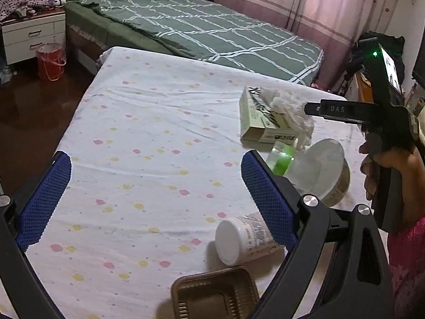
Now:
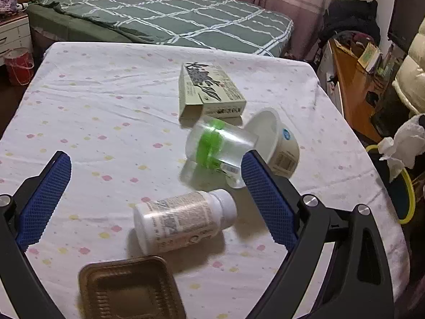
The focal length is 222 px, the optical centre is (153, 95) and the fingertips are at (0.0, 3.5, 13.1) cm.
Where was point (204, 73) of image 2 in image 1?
[265, 99]
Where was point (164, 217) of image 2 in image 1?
[256, 230]
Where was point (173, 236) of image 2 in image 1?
[261, 246]
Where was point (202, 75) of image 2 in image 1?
[263, 100]
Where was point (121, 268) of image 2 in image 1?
[209, 279]
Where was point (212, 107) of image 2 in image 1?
[272, 132]
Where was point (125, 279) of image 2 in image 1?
[206, 289]
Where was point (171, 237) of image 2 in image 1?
[259, 248]
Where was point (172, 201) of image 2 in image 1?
[257, 216]
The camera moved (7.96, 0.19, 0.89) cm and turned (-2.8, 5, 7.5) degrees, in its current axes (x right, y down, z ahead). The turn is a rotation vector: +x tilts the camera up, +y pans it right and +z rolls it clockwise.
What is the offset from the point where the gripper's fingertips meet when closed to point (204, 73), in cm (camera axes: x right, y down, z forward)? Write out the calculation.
Same point in image 1: (265, 99)
Lens distortion: too large to triangulate
Depth ≈ 36.8 cm
Right of the camera ≈ 8.7 cm
Down from the camera ≈ -3.6 cm
Offset = (right, down, depth) - fingertips = (8.7, -3.6, 36.8) - (0.0, 3.5, 13.1) = (8.7, -7.1, 23.7) cm
If I closed now, would that point be between the fingertips? no
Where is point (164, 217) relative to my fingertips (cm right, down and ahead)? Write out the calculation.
Same point in image 1: (256, 230)
Lens distortion: too large to triangulate
Depth ≈ 15.3 cm
Right of the camera ≈ 0.9 cm
Down from the camera ≈ 9.4 cm
Offset = (right, down, depth) - fingertips = (0.9, 9.4, 15.3) - (0.0, 3.5, 13.1) = (0.9, 5.9, 2.2) cm
If I closed now, would that point be between the fingertips? no
